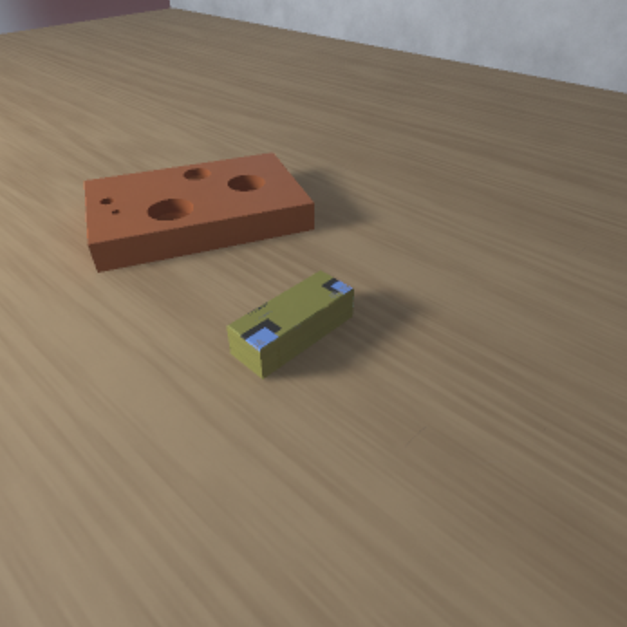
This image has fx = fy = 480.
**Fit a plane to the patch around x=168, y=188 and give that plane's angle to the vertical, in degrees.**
about 90 degrees

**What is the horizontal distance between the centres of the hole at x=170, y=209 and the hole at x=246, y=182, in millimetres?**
about 71 mm

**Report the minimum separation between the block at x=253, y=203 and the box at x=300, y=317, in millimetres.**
about 86 mm

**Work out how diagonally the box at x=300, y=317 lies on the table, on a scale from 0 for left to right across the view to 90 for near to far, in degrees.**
about 45 degrees

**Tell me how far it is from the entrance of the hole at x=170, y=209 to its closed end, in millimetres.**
about 12 mm

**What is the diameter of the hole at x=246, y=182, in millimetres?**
about 32 mm

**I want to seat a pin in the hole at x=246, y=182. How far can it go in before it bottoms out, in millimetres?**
about 13 mm

